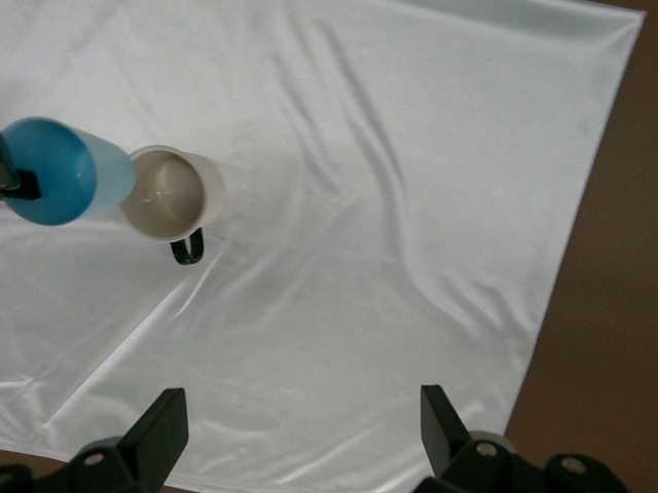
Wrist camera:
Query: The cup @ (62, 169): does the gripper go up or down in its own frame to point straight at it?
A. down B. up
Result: B
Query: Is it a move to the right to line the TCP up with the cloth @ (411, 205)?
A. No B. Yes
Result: B
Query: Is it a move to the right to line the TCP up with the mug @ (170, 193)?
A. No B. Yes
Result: A
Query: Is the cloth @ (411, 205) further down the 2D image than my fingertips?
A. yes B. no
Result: B
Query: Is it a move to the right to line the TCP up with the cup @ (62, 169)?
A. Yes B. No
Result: B
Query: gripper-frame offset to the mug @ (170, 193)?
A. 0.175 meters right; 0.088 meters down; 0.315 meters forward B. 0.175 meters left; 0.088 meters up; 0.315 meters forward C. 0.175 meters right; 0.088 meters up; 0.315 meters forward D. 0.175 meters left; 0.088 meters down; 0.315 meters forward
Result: B
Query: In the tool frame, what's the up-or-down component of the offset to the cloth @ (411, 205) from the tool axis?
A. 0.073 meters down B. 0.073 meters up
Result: B
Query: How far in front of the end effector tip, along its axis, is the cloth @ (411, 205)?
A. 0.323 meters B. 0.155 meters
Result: A
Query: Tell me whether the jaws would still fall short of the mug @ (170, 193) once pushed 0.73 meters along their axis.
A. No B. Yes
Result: A
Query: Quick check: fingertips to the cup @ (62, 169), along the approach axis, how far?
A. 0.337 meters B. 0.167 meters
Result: B
